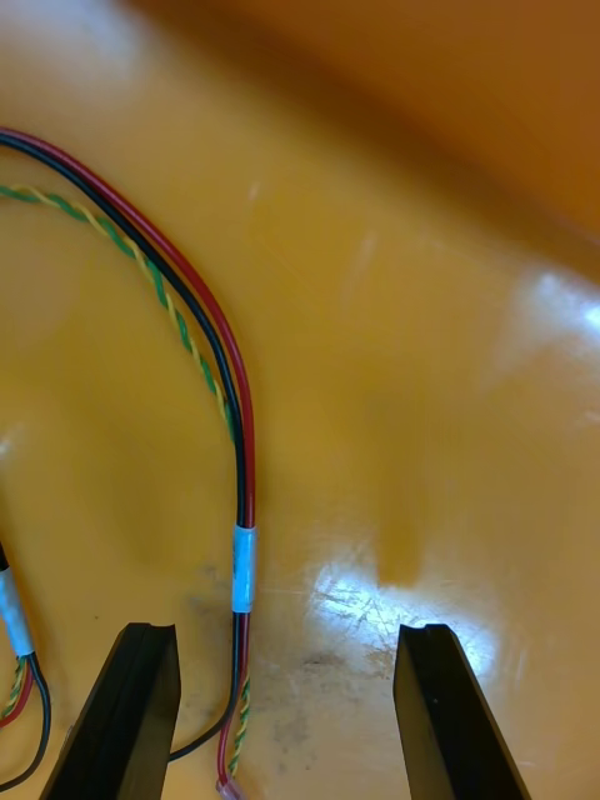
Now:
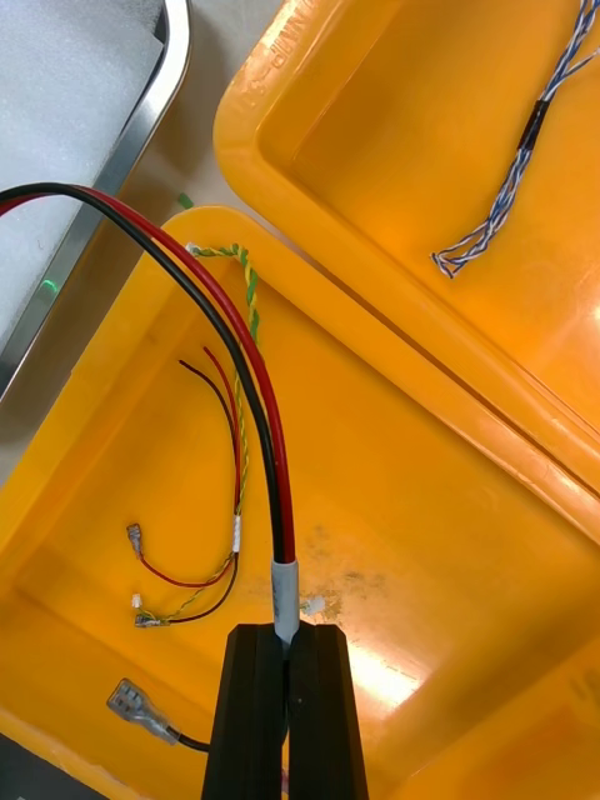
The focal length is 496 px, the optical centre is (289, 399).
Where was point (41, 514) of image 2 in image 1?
out of view
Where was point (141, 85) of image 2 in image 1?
out of view
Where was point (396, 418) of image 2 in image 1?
[347, 223]
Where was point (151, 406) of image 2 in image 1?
out of view
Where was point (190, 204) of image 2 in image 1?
out of view
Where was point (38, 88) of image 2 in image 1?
out of view
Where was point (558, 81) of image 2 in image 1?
out of view
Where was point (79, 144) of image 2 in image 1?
out of view
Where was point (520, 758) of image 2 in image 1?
out of view
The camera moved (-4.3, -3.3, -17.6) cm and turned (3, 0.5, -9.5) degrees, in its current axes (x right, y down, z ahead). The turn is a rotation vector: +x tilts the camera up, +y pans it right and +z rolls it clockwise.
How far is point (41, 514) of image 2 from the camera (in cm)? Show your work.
Match in image 1: out of view, so can't triangulate
Depth by eye ~ 26.6 cm
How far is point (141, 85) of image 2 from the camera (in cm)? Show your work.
Match in image 1: out of view, so can't triangulate
Depth by eye ~ 22.2 cm
